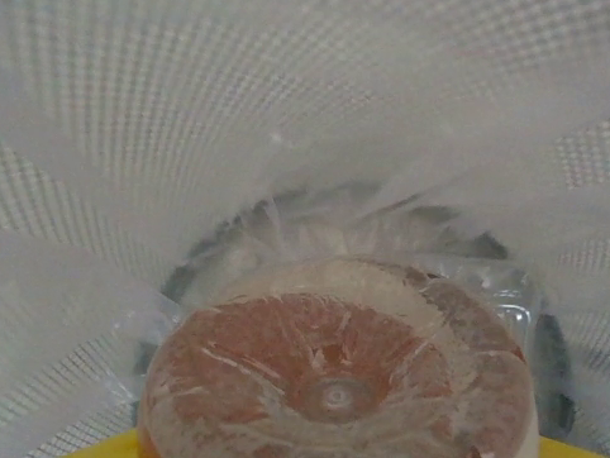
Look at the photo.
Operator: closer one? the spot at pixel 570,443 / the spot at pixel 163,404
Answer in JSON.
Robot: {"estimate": "spot at pixel 163,404"}
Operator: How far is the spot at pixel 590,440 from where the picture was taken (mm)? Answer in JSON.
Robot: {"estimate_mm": 192}
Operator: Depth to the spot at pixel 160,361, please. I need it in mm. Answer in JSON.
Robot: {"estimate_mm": 70}
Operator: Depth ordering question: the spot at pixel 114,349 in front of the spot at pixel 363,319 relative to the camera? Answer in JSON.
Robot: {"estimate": false}
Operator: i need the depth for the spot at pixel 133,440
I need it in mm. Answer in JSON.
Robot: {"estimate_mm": 79}
